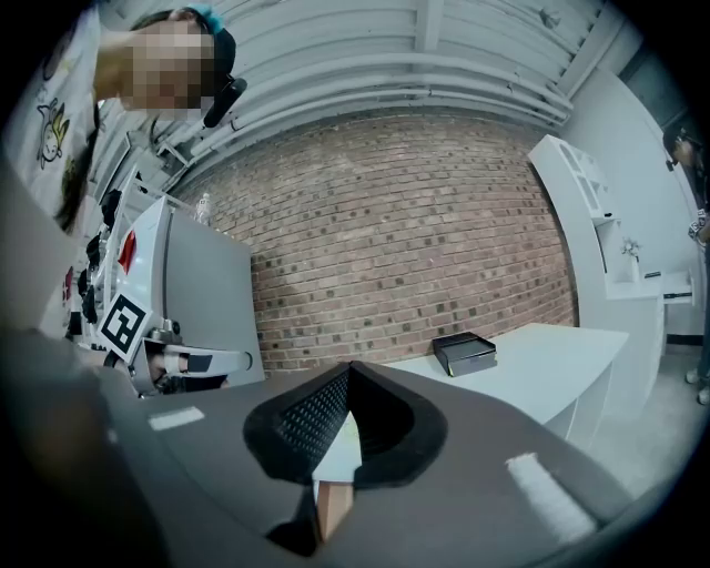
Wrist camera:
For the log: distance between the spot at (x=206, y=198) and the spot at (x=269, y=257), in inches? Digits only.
18.7
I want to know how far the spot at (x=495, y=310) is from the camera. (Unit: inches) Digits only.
29.7
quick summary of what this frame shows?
A fisheye view from a gripper camera in a room with a brick wall, white furniture, a dark box on a white table and people at the left and right edges.
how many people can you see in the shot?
Two people are visible, one at the upper left and one at the right edge.
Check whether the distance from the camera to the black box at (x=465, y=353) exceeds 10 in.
Yes
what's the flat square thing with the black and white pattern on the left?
It's a fiducial marker tag.
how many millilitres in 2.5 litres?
There are 2500 millilitres in 2.5 litres.
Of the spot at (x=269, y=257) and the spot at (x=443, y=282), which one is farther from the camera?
spot at (x=269, y=257)
